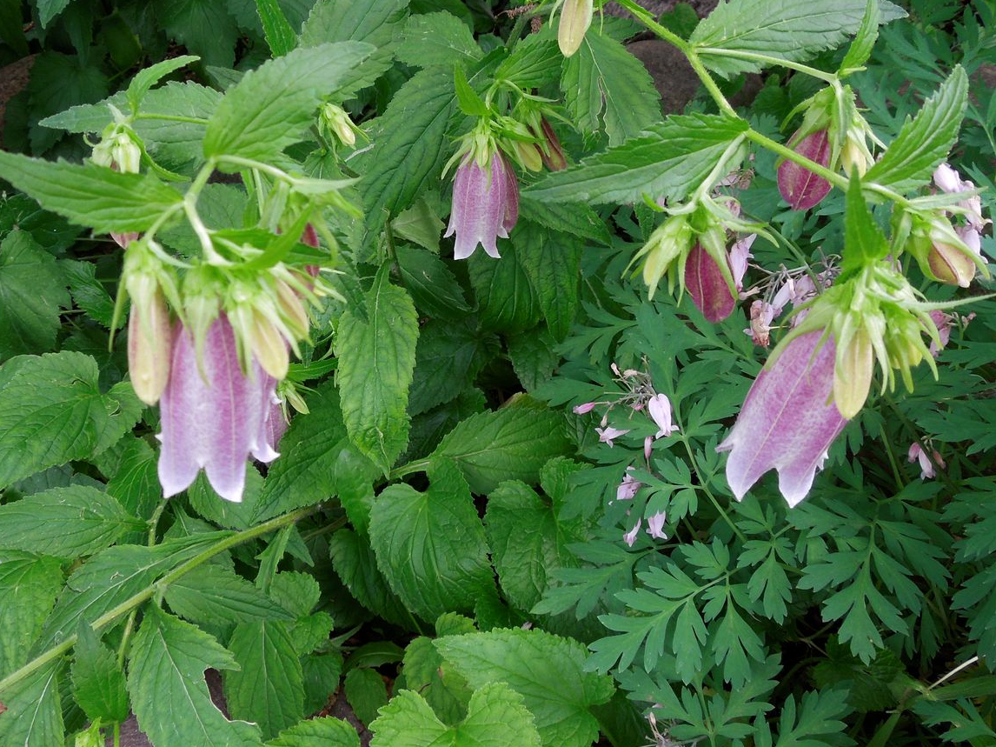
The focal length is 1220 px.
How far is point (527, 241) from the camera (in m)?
0.55
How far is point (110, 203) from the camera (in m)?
0.33
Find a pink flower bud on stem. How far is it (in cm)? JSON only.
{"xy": [802, 176], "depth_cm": 42.1}
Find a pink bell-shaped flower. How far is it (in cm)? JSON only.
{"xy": [215, 414], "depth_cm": 33.9}
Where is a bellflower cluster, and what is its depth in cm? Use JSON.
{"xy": [215, 354], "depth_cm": 33.5}
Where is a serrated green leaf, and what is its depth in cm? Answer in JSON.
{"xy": [202, 728], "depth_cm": 46.9}
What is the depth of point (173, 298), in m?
0.33
